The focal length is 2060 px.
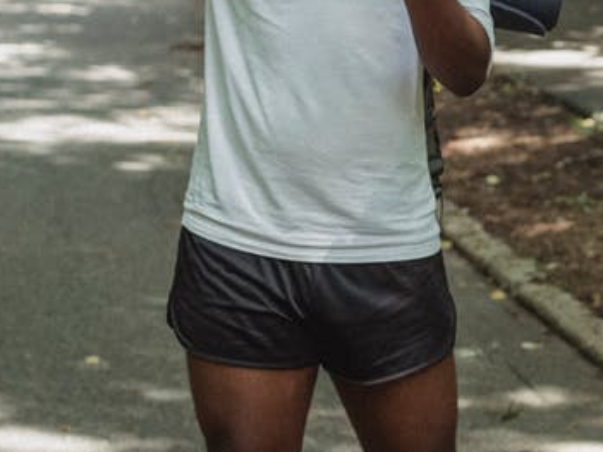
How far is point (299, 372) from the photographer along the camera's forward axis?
369 centimetres

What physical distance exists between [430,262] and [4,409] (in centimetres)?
324

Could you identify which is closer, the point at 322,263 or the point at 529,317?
the point at 322,263

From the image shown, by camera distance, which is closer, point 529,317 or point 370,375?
point 370,375

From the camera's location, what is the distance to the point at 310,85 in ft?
11.6

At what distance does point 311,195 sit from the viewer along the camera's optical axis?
3565mm

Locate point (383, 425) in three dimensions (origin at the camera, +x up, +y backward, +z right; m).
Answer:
(-0.36, -3.73, 0.15)

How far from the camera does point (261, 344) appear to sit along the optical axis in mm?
3618

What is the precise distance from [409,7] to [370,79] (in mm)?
267

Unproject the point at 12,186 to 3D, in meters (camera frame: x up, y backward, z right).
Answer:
(0.20, -10.62, -1.44)

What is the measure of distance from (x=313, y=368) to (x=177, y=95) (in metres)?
10.4

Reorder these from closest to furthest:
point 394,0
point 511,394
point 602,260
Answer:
point 394,0 → point 511,394 → point 602,260

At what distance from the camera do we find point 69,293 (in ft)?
27.2

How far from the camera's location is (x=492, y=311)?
823 cm

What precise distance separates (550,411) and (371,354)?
325cm

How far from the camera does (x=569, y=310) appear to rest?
8003 millimetres

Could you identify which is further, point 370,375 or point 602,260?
point 602,260

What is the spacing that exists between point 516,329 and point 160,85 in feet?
22.8

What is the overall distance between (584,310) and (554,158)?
11.0ft

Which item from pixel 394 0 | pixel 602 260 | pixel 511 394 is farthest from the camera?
pixel 602 260

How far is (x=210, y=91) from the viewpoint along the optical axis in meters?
3.70

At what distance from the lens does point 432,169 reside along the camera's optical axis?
368 cm

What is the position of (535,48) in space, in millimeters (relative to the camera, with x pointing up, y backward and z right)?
(1380, -16009, 1818)
